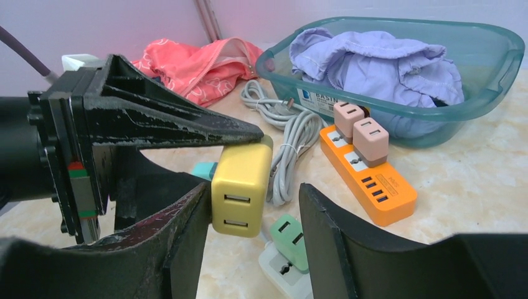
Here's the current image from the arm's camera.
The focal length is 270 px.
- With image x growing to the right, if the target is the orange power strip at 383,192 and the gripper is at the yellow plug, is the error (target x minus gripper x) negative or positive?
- positive
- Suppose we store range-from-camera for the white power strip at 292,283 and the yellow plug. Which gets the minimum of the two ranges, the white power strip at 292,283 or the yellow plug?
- the yellow plug
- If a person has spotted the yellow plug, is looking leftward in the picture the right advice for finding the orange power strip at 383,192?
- no
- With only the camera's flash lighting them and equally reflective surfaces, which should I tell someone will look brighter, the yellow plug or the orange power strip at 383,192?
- the yellow plug
